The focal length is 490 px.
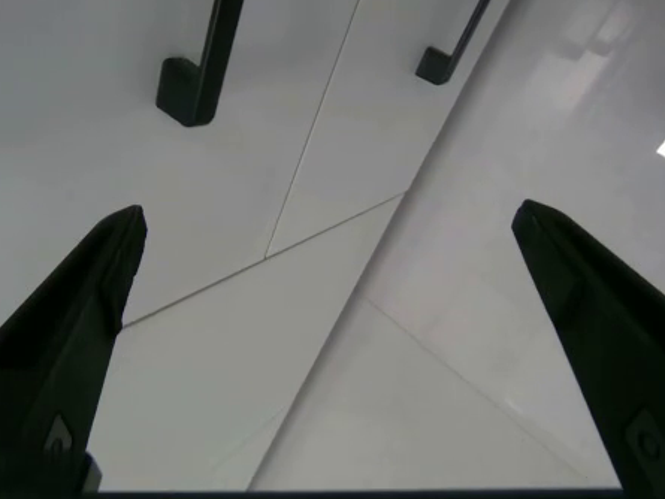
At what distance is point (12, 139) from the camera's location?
0.15 m

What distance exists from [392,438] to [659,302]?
766 mm

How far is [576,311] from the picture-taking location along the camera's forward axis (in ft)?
0.35

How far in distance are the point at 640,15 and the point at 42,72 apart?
49.6 cm

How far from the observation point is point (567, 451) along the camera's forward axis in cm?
61.7

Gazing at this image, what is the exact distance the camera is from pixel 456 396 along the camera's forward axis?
2.283 feet

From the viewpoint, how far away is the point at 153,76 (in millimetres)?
173

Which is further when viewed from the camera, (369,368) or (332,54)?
(369,368)

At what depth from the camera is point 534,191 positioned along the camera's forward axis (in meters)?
0.55

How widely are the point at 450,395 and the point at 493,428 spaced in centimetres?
6.8

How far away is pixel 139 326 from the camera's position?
0.27 m

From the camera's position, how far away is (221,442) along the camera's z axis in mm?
514

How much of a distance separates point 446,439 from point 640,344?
2.316ft

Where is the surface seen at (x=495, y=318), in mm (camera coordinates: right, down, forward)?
(201, 87, 622)

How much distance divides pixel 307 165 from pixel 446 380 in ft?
1.66

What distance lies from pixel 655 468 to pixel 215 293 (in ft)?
0.82

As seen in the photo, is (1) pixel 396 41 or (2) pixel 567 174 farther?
(2) pixel 567 174

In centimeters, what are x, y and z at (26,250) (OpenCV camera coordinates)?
(-11.8, 0.0, 18.0)

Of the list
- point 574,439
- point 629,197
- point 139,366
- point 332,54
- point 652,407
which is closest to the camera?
point 652,407

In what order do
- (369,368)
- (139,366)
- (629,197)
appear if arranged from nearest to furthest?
(139,366)
(629,197)
(369,368)

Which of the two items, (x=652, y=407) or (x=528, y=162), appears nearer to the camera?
(x=652, y=407)

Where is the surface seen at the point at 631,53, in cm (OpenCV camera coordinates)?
(27.0, -17.9, 46.1)

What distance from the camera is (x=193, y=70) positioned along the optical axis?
0.17 meters
